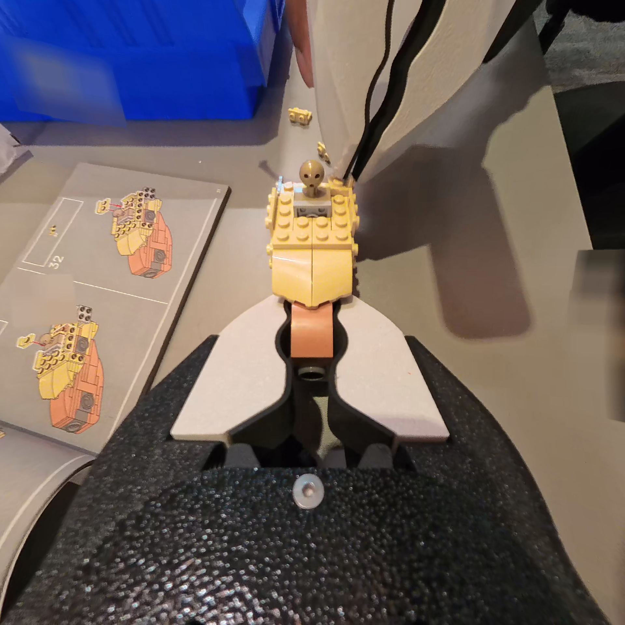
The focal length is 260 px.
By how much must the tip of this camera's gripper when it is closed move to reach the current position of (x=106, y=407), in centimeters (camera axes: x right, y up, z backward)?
(-11.3, -6.3, -0.2)

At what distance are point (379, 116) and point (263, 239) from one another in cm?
9.8

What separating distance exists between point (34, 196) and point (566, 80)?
203.0 cm

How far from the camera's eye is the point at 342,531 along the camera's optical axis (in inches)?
1.73

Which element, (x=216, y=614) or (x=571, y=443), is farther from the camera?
(x=571, y=443)

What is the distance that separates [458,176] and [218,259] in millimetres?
174

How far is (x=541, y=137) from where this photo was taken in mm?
187

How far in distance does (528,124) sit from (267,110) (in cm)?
19.7

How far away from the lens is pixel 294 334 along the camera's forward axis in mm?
101

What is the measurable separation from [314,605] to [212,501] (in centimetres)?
2.2

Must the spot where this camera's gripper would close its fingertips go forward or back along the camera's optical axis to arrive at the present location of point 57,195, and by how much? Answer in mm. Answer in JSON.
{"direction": "forward", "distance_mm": 58}

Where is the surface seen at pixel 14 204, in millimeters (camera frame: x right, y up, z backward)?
(-228, 83, -200)

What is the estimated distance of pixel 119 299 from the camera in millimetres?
166

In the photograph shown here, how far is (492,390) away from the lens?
0.14m

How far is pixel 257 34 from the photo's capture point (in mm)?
162

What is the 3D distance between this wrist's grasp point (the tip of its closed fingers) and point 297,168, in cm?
10.8

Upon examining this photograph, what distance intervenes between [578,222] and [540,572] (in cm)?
20.4

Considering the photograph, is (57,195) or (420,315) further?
(57,195)

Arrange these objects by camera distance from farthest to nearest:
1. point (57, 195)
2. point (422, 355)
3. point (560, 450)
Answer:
1. point (57, 195)
2. point (560, 450)
3. point (422, 355)

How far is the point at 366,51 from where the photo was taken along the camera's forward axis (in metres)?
0.09

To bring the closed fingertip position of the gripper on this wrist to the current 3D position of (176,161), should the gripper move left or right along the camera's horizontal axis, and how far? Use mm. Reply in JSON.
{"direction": "left", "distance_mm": 105}

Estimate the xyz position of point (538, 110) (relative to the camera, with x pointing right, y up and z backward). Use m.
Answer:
(0.168, 0.150, -0.195)

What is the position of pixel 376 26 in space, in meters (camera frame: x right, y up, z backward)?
(0.020, 0.088, -0.081)

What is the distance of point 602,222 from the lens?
0.622 ft

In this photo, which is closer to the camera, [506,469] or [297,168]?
[506,469]

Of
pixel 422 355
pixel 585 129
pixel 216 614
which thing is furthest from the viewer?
pixel 585 129

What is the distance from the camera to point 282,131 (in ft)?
0.68
